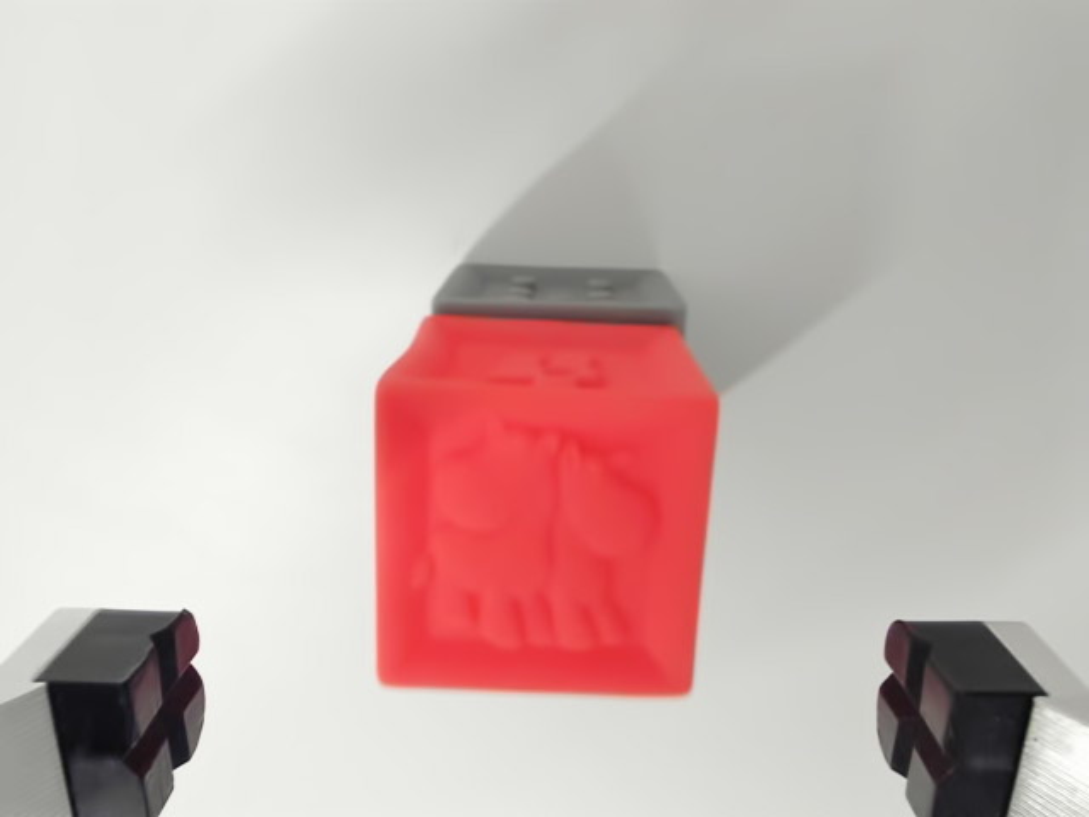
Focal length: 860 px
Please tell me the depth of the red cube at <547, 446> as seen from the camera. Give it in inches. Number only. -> 5.4
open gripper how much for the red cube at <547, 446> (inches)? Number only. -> 2.1
